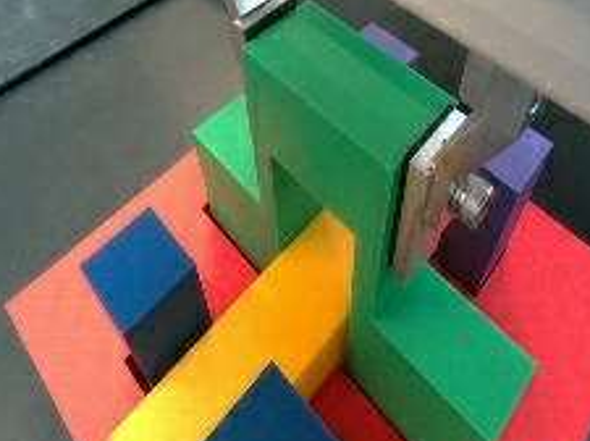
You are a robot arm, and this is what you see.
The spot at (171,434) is 8 cm above the table.
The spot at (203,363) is 8 cm above the table.
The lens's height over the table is 23 cm.
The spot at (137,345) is 10 cm above the table.
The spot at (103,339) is 5 cm above the table.
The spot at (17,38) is 2 cm above the table.
